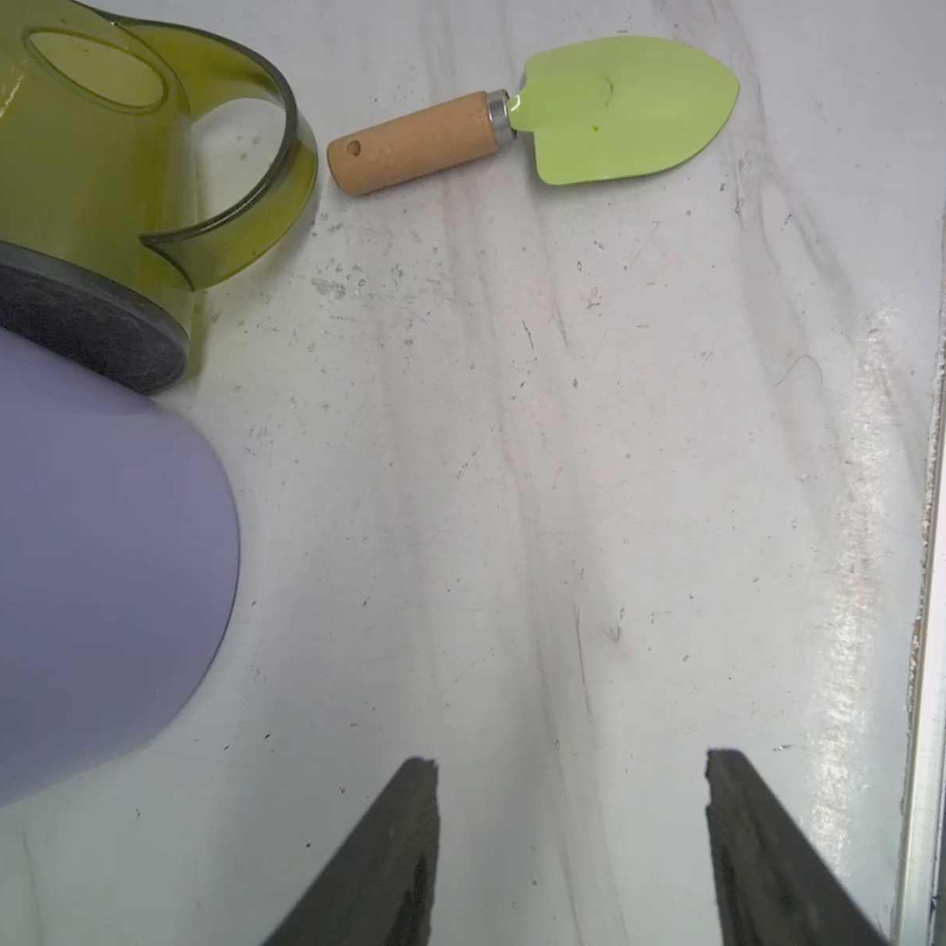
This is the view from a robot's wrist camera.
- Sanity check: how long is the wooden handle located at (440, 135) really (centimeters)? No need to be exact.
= 8
